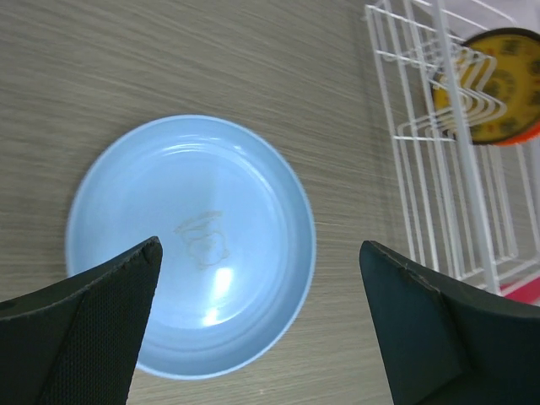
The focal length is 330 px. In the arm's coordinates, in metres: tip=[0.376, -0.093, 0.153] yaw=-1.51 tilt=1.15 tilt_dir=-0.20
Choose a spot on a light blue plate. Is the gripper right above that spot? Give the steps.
Light blue plate: pixel (196, 181)
Spot straight below the gripper: (178, 257)
Error right in the image ~ 0.011 m
Error up in the image ~ 0.062 m
Image right, in the arm's axes = (cos(yaw), sin(yaw)) = (cos(-1.51), sin(-1.51)) = (0.061, -0.998)
Image up, in the arm's axes = (-sin(yaw), cos(yaw)) = (0.998, 0.061)
Move = error right * image right + error up * image up = 0.011 * (0.061, -0.998) + 0.062 * (0.998, 0.061) = (0.063, -0.007) m
Target = tip + move = (0.376, -0.093) + (0.063, -0.007) = (0.439, -0.100) m
Length of the move = sqrt(0.063**2 + (-0.007)**2) = 0.063 m
Lined up (within 0.02 m)? 0.063 >= 0.02, so no
